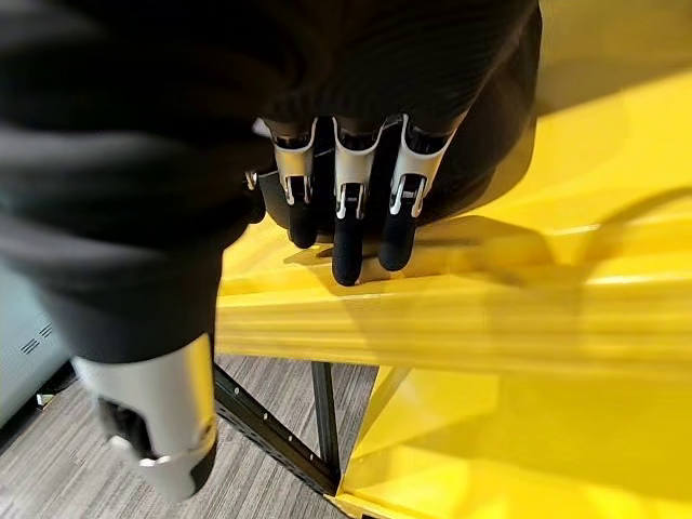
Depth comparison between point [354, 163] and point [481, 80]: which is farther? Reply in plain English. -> Between point [481, 80] and point [354, 163], the one that lies farther from the camera is point [354, 163].
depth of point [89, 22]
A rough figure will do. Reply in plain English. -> From the lens, point [89, 22] is about 36 mm away.
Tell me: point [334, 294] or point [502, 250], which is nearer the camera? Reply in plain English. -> Depth-wise, of point [334, 294] and point [502, 250], the nearer is point [502, 250].
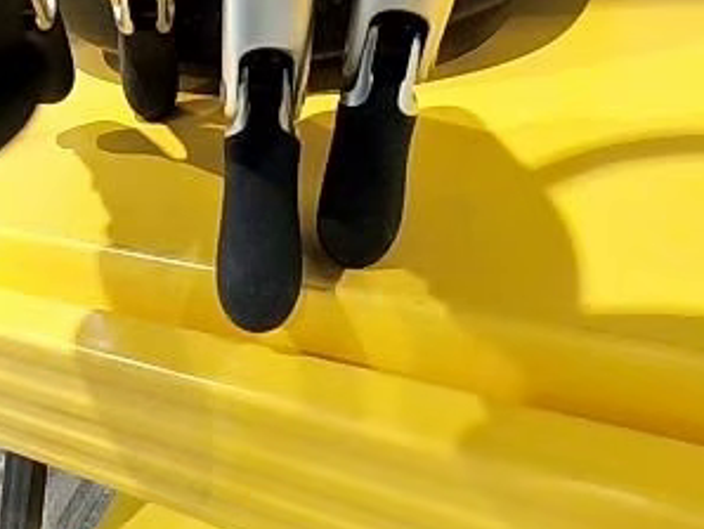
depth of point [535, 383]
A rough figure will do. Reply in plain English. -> From the lens, point [535, 383] is about 96 mm away.
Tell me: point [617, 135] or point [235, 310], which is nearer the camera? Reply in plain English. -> Depth-wise, of point [617, 135] and point [235, 310], the nearer is point [235, 310].
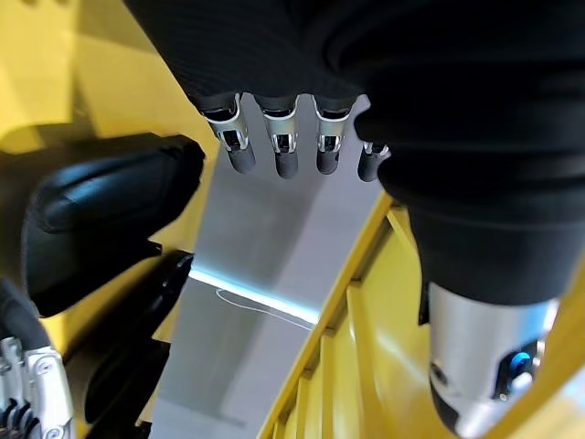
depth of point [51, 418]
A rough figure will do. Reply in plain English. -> From the lens, point [51, 418] is about 146 mm away.
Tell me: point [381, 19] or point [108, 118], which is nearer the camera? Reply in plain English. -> Depth-wise, of point [381, 19] and point [108, 118], the nearer is point [381, 19].
